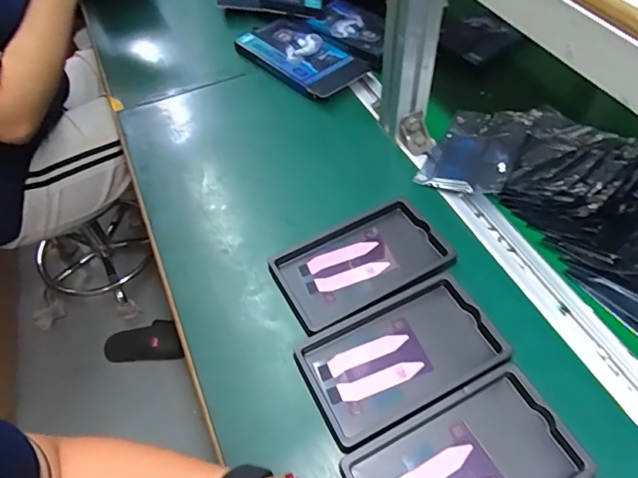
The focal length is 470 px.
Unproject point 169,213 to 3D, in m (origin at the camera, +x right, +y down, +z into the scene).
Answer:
(-0.163, -0.028, 0.514)

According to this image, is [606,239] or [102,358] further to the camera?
[102,358]

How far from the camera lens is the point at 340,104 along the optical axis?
0.62m

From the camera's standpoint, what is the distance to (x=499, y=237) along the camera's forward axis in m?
0.48

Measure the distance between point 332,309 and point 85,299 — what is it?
963 millimetres

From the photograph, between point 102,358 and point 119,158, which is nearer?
point 119,158

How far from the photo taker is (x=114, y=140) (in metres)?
0.86

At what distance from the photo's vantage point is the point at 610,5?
1.002ft

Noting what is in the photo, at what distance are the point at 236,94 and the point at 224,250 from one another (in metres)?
0.25

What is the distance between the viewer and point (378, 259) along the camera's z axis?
0.46m

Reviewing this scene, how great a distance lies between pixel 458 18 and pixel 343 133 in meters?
0.26

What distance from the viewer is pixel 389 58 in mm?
497

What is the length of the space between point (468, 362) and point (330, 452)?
0.13 m

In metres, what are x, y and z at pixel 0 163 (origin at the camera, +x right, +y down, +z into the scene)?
(-0.516, -0.122, 0.768)

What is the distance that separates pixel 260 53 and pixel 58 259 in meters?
1.02

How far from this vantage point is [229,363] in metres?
0.42

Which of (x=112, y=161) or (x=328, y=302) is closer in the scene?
(x=328, y=302)

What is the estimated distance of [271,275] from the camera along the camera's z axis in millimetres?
457

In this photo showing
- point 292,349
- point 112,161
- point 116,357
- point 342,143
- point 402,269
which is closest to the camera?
point 292,349

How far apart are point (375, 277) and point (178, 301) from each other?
0.19 m

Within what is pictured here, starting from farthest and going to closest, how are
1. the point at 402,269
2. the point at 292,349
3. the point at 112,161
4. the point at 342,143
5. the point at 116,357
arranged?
the point at 116,357 > the point at 112,161 > the point at 342,143 > the point at 402,269 > the point at 292,349

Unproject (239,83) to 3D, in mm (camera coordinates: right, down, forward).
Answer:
(-106, -207, 632)

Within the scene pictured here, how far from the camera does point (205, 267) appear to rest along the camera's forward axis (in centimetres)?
46.2
